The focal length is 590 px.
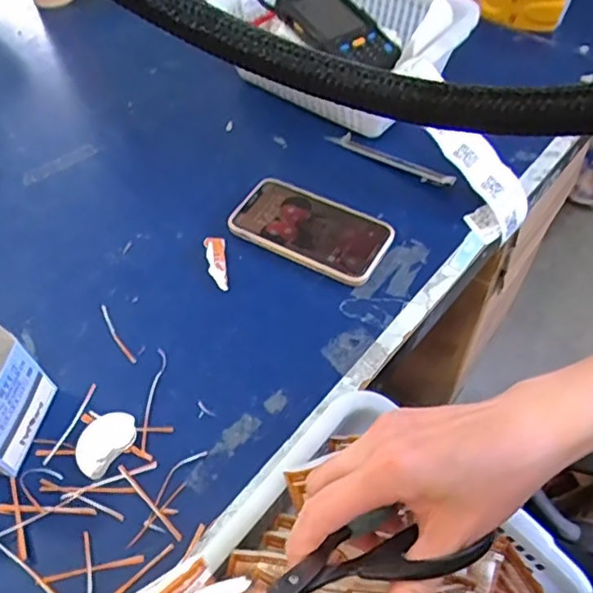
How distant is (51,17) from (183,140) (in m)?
0.387

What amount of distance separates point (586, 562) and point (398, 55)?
59.1 centimetres

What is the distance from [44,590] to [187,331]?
0.220 meters

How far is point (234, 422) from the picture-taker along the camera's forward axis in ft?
1.530

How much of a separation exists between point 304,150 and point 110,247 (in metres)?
0.235

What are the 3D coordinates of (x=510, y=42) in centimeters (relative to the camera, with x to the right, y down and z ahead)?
(28.8, -34.3, 79.4)

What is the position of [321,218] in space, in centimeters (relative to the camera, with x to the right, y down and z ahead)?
(2.4, -7.6, 57.7)

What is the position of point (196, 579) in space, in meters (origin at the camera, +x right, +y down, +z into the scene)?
(-0.048, 0.136, 0.283)

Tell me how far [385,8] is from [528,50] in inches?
8.89

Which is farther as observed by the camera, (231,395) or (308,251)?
(308,251)

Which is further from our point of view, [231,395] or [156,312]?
[156,312]

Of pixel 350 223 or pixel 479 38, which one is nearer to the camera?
pixel 350 223

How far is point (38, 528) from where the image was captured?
1.386ft

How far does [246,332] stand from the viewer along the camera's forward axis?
51.6cm

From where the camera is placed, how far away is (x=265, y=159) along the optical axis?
0.655 m

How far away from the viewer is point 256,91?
2.354 ft

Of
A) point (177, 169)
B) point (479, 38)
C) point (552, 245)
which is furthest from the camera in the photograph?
point (552, 245)

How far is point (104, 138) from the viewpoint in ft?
2.237

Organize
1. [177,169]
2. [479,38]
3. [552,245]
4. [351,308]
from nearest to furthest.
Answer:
[351,308], [177,169], [479,38], [552,245]

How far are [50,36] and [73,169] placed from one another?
34.6 centimetres

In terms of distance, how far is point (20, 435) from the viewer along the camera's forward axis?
0.449 meters

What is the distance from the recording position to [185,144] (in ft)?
2.233

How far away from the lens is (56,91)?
763 millimetres
